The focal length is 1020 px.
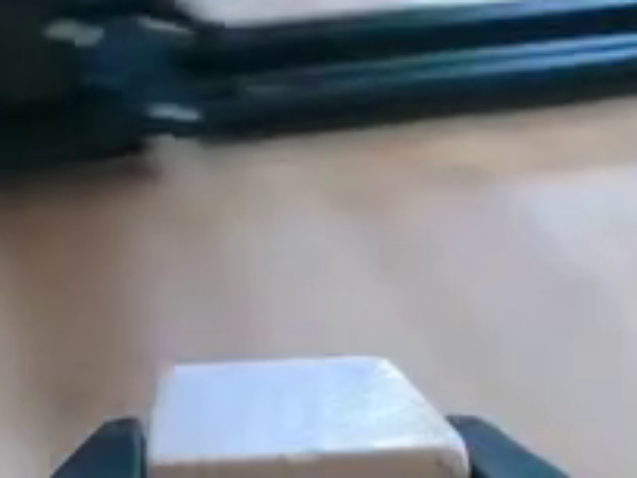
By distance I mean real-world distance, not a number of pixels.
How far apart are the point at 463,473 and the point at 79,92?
1.074 feet

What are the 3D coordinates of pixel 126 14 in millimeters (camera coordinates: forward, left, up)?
(424, 82, 94)

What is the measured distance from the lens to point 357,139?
1.403 ft

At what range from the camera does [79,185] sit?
0.385m

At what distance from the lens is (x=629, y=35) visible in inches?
19.72

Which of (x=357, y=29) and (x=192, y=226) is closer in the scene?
(x=192, y=226)

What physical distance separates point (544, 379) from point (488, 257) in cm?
6.3

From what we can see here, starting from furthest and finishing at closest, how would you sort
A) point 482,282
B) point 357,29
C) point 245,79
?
1. point 357,29
2. point 245,79
3. point 482,282

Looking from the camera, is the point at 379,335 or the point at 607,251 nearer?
the point at 379,335

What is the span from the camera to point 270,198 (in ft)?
1.259

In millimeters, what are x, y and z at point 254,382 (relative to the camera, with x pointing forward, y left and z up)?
(108, 7, -15)

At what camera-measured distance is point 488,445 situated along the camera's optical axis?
9.8 cm

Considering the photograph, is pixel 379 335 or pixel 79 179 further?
pixel 79 179

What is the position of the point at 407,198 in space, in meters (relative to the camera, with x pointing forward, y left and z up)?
(0.389, -0.032, 0.015)

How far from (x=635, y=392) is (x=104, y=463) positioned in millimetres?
244

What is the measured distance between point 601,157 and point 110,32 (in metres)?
0.204

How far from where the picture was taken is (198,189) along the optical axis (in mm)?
387

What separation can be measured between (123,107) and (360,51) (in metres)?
0.124

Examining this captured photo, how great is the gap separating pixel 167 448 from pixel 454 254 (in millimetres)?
280

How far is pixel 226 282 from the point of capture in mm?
339

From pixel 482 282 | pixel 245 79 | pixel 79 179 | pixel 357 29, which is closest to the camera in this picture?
pixel 482 282

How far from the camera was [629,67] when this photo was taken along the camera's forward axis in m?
0.469

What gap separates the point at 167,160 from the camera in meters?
0.404
